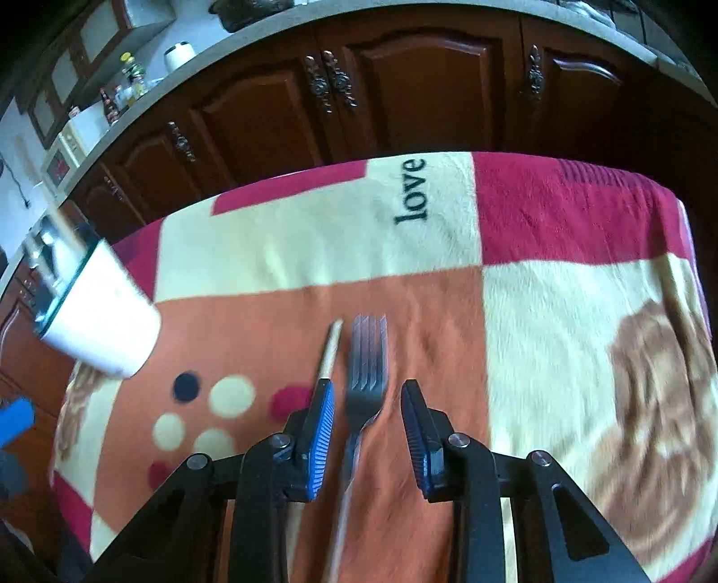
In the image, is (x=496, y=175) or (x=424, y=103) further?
(x=424, y=103)

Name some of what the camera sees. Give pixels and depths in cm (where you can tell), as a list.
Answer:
- wooden chopstick [330, 350]: 17.6 cm
- steel fork [368, 359]: 16.6 cm
- cup [103, 323]
- cloth-covered table [561, 314]: 14.9 cm

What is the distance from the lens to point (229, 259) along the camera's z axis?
235 mm

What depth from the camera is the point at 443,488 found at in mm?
66

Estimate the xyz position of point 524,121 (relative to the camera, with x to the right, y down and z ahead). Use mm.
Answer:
(348, -423, 401)

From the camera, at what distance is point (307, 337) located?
7.41 inches

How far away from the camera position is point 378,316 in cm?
18.3

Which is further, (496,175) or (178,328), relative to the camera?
(178,328)

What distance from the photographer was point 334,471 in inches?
5.36

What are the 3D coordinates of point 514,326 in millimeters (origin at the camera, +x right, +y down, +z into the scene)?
(96, 5, 156)

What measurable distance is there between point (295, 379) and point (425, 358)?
8.3cm

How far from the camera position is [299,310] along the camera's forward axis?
20.1 centimetres

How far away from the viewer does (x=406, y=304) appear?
0.183 m

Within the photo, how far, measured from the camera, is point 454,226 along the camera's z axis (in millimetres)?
182

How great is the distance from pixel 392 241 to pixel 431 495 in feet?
0.550

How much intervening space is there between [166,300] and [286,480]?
28.3 cm

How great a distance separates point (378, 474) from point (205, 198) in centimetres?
84.8

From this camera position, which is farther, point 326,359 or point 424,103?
point 424,103
